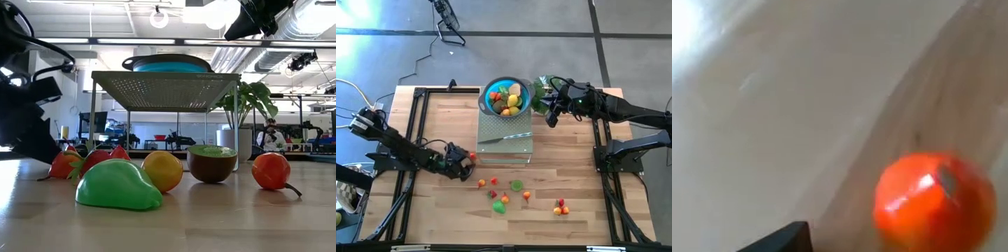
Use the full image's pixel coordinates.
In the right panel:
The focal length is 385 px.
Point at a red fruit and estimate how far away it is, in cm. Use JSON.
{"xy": [934, 209], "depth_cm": 8.9}
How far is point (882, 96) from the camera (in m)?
0.13
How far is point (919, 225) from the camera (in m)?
0.09
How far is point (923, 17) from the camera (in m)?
0.15
